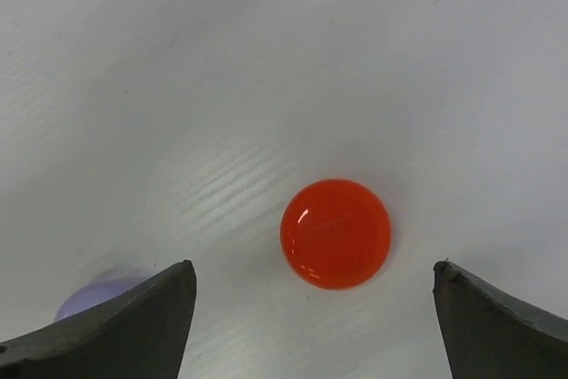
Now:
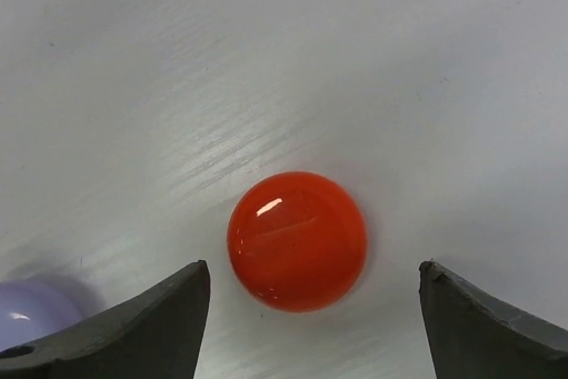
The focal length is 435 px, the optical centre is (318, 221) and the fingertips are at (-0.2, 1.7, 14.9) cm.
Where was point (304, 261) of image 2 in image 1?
[343, 247]
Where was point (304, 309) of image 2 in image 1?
[344, 287]
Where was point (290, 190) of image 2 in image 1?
[330, 193]
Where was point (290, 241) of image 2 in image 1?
[332, 233]
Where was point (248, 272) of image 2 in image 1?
[299, 260]
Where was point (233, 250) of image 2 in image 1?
[286, 243]
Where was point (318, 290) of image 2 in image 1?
[355, 270]
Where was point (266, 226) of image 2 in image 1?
[311, 222]
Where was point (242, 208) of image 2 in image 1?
[292, 208]
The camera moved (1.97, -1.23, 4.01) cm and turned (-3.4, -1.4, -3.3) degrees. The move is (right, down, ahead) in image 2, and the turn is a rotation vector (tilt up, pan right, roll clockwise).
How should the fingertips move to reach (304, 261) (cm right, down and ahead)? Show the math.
In image 1: (343, 247)
Lens distortion: small
Corrected for the turn = (343, 247) rotated by (3.4, 1.4, 3.3) degrees = (353, 223)
Shift in x = 353 − 304 = 49 px
Pixels from centre = 353 − 318 = 35 px
Depth = (focal length × move right − pixels from centre × move ahead) ÷ shift = (435 × 1.97 − 35 × 4.01) ÷ 49 = (856.95 − 140.35) ÷ 49 = 716.6 ÷ 49 = 14.6 cm
Right of the camera = (x − centre x) × depth ÷ focal length = (304 − 318) × 14.6 ÷ 435 = -0.5 cm
Down from the camera = (y − centre y) × depth ÷ focal length = (261 − 221) × 14.6 ÷ 435 = 1.3 cm
Offset = (right, down, depth) − fingertips = (-0.5, 1.3, 14.6) − (-0.2, 1.7, 14.9) = (-0.3, -0.4, -0.3) cm
Is that point where the fingertips would close? yes
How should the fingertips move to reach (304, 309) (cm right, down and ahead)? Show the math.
In image 1: (344, 287)
Lens distortion: small
Corrected for the turn = (344, 287) rotated by (3.4, 1.4, 3.3) degrees = (351, 263)
Shift in x = 351 − 304 = 47 px
Pixels from centre = 351 − 318 = 33 px
Depth = (focal length × move right − pixels from centre × move ahead) ÷ shift = (435 × 1.97 − 33 × 4.01) ÷ 47 = (856.95 − 132.33) ÷ 47 = 724.62 ÷ 47 = 15.4 cm
Right of the camera = (x − centre x) × depth ÷ focal length = (304 − 318) × 15.4 ÷ 435 = -0.5 cm
Down from the camera = (y − centre y) × depth ÷ focal length = (309 − 221) × 15.4 ÷ 435 = 3.1 cm
Offset = (right, down, depth) − fingertips = (-0.5, 3.1, 15.4) − (-0.2, 1.7, 14.9) = (-0.3, 1.4, 0.5) cm
Is that point where the fingertips would close? maybe
